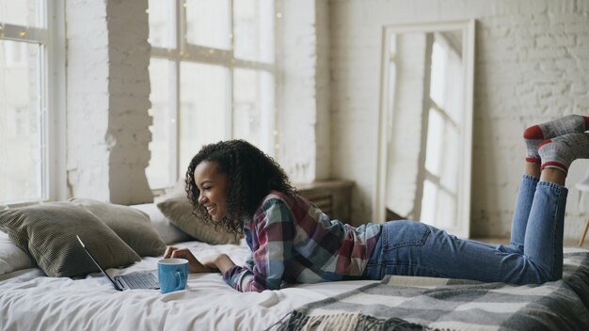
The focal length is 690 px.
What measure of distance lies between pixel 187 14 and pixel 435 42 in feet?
6.62

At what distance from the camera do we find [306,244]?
2262mm

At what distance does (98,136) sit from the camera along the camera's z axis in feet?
12.9

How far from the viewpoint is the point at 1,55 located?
11.9ft

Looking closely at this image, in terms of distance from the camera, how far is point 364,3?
593cm

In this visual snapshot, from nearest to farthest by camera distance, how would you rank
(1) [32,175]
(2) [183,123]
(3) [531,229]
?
(3) [531,229] → (1) [32,175] → (2) [183,123]

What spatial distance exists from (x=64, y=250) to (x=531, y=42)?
4017 mm

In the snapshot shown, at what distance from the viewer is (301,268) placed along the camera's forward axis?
91.0 inches

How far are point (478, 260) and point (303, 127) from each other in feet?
12.6

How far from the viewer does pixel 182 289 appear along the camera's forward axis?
227cm

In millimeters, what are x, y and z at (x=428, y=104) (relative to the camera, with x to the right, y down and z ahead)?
(1084, -491, 5559)

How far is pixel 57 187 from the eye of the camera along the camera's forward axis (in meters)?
4.04

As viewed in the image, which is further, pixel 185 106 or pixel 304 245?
pixel 185 106

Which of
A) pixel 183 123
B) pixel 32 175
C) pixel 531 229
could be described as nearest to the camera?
pixel 531 229

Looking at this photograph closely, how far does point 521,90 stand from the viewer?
5367mm

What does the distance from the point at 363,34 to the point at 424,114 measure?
927 millimetres

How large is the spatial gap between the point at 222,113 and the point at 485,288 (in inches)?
135

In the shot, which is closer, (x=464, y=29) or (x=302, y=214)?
(x=302, y=214)

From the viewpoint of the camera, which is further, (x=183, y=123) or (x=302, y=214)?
(x=183, y=123)

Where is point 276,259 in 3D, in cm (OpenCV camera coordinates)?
(-6, 30, 219)

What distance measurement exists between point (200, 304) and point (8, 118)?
217 cm

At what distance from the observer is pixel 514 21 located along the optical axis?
17.7 ft

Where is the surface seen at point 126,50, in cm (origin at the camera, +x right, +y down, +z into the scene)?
(-98, -67, 401)
